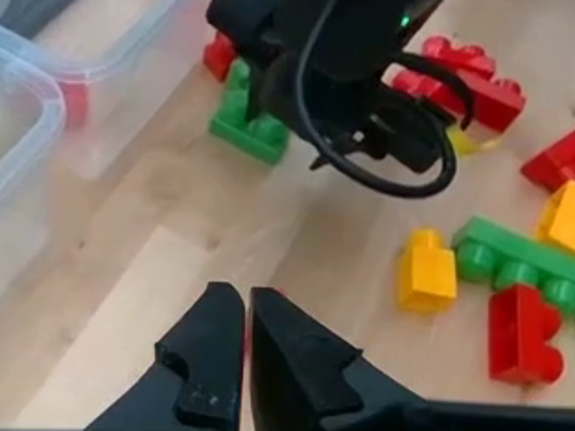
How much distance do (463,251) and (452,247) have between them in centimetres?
1.9

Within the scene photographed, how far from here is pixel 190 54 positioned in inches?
19.93

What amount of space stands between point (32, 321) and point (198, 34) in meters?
0.27

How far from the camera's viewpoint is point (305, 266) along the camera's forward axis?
0.46 m

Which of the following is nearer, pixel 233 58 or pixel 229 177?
pixel 229 177

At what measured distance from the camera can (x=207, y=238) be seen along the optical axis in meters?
0.46

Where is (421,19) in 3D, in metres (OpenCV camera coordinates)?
(0.071, -0.108, 0.348)

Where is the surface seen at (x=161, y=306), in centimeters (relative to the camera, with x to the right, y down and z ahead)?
(-9.1, 6.5, 41.9)

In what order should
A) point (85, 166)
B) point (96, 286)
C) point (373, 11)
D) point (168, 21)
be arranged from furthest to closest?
point (85, 166), point (96, 286), point (168, 21), point (373, 11)

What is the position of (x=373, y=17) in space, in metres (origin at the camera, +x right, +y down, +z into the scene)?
(0.038, -0.092, 0.289)

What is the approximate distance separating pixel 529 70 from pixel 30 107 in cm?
47.6

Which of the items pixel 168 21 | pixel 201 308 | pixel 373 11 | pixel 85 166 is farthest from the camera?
pixel 85 166

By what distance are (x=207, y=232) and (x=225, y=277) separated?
39 mm

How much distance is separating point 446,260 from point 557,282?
3.18 inches

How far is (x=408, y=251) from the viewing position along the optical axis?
458mm

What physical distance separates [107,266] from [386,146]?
0.21 metres

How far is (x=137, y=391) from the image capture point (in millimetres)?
65

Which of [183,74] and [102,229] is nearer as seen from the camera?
[102,229]

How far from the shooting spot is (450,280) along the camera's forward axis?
443mm

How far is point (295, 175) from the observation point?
0.50 meters

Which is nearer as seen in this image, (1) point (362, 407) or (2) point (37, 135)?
(1) point (362, 407)

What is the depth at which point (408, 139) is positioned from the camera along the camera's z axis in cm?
39.7

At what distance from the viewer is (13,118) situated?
367mm
